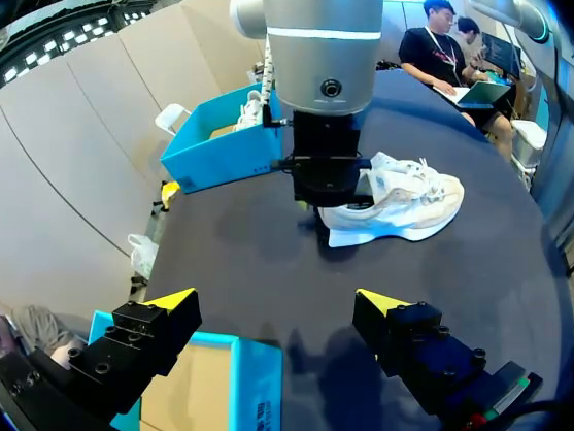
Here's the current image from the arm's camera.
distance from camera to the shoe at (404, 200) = 0.286 metres
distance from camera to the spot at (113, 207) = 1.317 metres
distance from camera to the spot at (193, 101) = 2.227 metres
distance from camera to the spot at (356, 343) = 0.266 metres
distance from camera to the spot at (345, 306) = 0.306 metres
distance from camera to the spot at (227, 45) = 1.870 metres
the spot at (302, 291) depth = 0.342 metres
